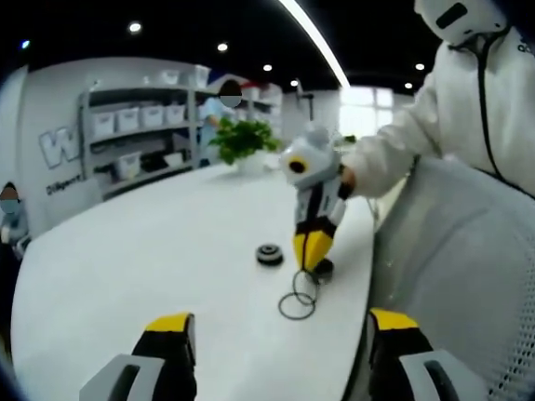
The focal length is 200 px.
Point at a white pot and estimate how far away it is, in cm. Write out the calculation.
Location: (250, 166)
Endpoints: (236, 163), (264, 163)
Size in the image = 264 − 236 = 28 px
True size ≈ 14.1 cm
Depth = focal length × true size ÷ size in the image = 200 × 14.1 ÷ 28 = 100.7 cm
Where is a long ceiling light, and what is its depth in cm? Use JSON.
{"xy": [335, 66], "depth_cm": 291.3}
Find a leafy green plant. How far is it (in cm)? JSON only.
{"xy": [240, 139], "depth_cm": 86.2}
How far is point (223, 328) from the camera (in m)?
0.19
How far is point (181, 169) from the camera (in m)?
2.48
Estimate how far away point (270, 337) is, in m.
0.18
